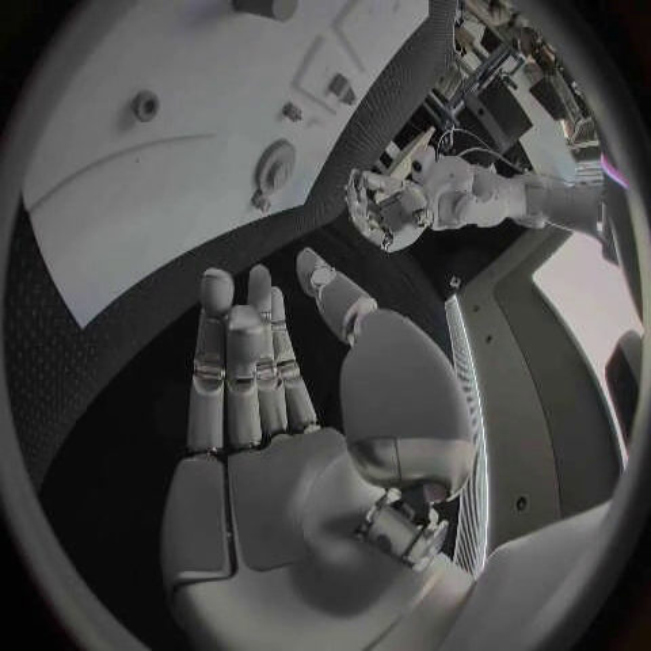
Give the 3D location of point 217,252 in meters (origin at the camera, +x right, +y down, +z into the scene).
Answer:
(-0.150, -0.085, 0.238)

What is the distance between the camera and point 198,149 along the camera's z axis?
0.325ft

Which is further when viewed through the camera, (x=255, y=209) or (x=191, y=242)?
(x=255, y=209)

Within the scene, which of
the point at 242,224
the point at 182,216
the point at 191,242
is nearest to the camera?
the point at 182,216

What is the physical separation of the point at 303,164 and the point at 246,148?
0.127 m

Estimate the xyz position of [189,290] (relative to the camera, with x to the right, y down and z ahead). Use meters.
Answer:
(-0.190, -0.040, 0.226)

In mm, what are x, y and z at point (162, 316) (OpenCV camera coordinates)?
(-217, -9, 197)

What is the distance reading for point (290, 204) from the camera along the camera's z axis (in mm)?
308

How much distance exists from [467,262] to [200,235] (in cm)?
315.7

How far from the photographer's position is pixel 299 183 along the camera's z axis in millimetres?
276

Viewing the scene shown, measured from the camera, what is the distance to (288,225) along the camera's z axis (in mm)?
391

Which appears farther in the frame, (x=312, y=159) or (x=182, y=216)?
(x=312, y=159)

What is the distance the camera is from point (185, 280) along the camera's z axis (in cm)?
20.6

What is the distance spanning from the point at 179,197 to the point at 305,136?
0.170 m

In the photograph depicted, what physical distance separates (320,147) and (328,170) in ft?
0.386

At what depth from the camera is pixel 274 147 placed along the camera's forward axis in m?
0.161

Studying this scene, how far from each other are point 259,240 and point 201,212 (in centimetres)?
18.4

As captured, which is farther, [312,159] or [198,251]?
[312,159]

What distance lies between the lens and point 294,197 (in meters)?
0.301

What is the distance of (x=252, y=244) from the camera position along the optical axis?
0.315 m

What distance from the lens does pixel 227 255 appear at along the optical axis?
26.4cm

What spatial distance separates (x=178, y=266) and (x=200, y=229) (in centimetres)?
5.2

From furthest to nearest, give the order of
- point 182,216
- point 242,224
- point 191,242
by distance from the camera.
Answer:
point 242,224 > point 191,242 > point 182,216
